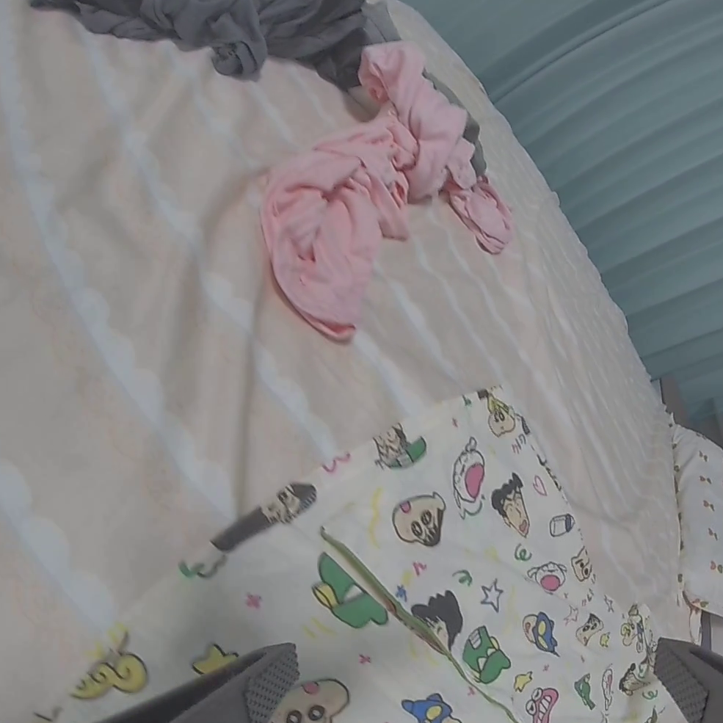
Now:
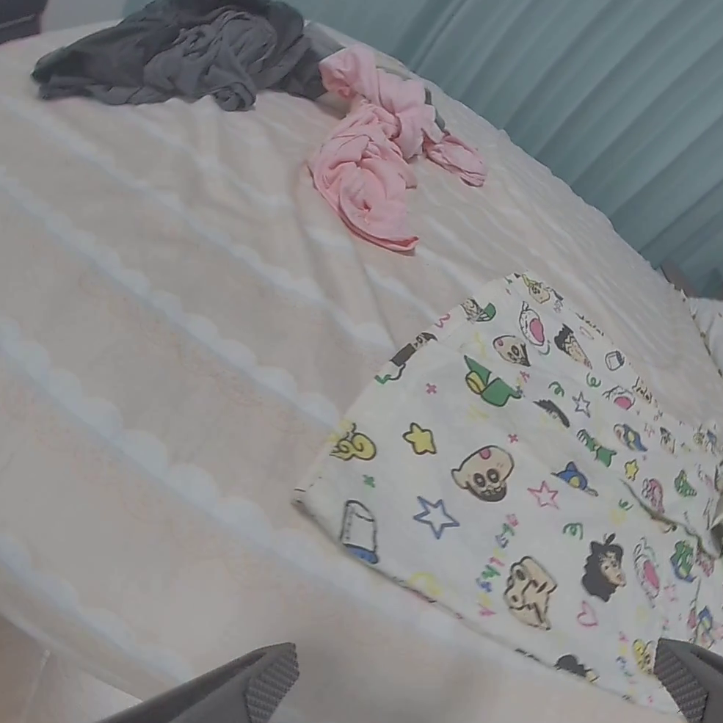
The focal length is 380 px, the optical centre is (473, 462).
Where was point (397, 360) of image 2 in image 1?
[223, 541]
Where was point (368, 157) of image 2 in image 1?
[349, 187]
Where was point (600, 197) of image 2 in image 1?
[627, 293]
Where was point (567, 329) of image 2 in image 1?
[516, 480]
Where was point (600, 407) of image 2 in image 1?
[515, 593]
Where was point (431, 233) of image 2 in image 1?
[392, 311]
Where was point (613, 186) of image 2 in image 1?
[644, 287]
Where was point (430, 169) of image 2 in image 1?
[443, 217]
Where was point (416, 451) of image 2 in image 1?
hidden
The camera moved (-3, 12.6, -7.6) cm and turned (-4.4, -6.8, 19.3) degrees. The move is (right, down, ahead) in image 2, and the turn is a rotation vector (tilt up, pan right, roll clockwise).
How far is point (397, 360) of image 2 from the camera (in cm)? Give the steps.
Same point in image 1: (223, 541)
Lens distortion: too large to triangulate
Depth by eye ≈ 24.9 cm
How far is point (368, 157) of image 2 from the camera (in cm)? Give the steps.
Same point in image 1: (349, 187)
Lens distortion: too large to triangulate
Depth by eye ≈ 33.6 cm
